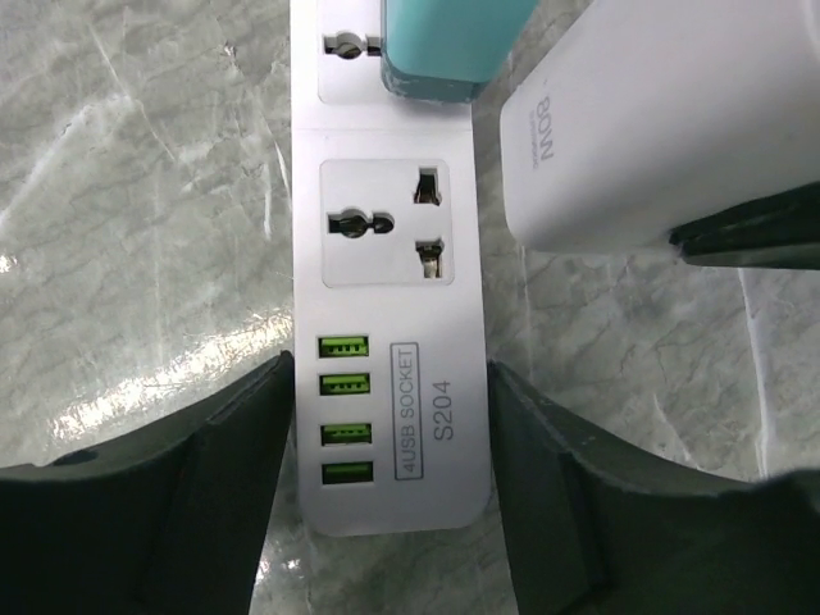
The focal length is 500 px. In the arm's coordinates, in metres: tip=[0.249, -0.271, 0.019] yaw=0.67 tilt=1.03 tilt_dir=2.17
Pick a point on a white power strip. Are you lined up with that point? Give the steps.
White power strip: at (391, 370)
Spot straight below the gripper: (388, 370)
Gap right in the image ≈ -0.001 m
Gap up in the image ≈ 0.000 m
Image right, in the arm's axes = (cos(yaw), sin(yaw)) = (cos(0.67), sin(0.67)) = (0.784, 0.621)
Image up, in the arm's axes = (-sin(yaw), cos(yaw)) = (-0.621, 0.784)
Move = gap right · image right + gap up · image up = -0.001 · (0.784, 0.621) + 0.000 · (-0.621, 0.784) = (-0.001, -0.001) m
New position = tip + move = (0.249, -0.271) + (-0.001, -0.001) = (0.248, -0.272) m
Length of the move = √((-0.001)² + (-0.001)²) = 0.001 m
Lined up (within 0.02 m)? 0.001 < 0.02, so yes
